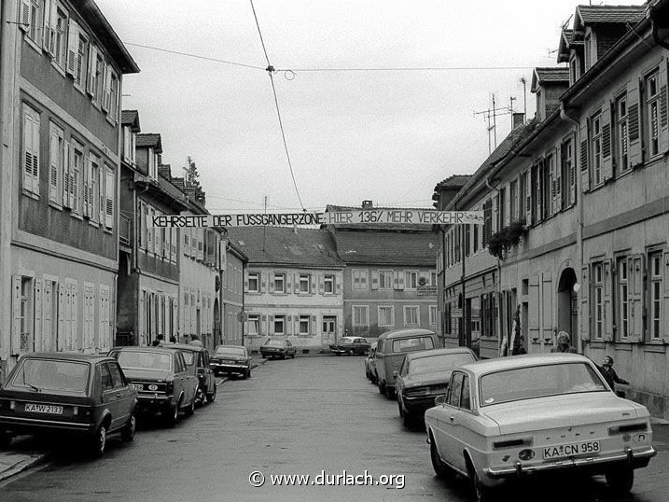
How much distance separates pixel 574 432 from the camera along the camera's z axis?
10347mm

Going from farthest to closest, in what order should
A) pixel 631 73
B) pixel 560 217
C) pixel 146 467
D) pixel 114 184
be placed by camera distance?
pixel 114 184, pixel 560 217, pixel 631 73, pixel 146 467

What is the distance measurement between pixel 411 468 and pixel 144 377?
8783 mm

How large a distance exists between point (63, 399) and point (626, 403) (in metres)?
8.27

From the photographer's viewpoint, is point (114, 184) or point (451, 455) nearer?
point (451, 455)

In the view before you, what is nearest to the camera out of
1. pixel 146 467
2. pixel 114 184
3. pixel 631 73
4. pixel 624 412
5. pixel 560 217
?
pixel 624 412

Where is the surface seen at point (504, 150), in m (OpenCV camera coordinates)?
(7.40, -4.37, 47.94)

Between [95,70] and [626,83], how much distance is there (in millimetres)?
16162

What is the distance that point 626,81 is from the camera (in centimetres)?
2279

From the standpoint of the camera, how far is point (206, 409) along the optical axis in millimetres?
27626

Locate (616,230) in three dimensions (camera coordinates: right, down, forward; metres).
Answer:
(6.07, -0.43, 23.68)

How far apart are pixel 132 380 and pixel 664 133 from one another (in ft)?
36.5

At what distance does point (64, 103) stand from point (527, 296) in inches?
607

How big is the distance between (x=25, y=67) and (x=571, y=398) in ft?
56.6

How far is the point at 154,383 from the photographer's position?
21.5m

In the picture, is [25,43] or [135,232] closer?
[25,43]

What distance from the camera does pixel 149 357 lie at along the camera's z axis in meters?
22.6

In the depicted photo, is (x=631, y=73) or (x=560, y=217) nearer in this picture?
(x=631, y=73)

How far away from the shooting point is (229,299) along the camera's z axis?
79.0 metres

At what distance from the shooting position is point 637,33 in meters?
20.6

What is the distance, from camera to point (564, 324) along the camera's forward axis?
2981 centimetres

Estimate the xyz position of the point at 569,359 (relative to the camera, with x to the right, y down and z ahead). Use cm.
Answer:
(255, 118, 1193)

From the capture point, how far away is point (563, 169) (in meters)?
29.1
